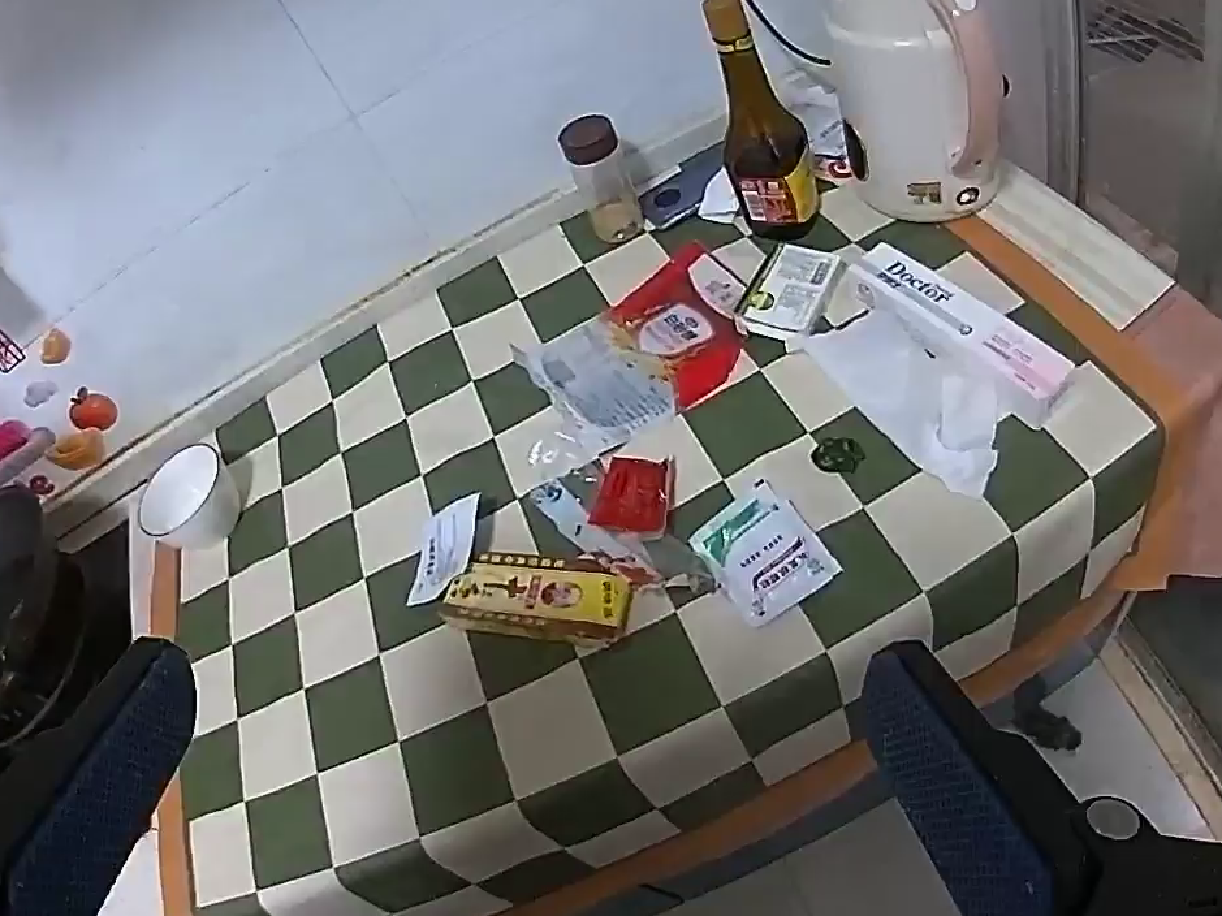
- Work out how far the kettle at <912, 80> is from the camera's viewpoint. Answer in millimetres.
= 569
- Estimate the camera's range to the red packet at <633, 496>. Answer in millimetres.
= 631
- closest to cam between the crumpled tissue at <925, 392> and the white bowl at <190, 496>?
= crumpled tissue
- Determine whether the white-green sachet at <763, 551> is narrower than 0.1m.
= Yes
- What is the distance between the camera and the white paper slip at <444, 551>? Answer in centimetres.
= 67.6
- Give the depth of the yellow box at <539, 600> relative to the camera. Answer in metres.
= 0.597
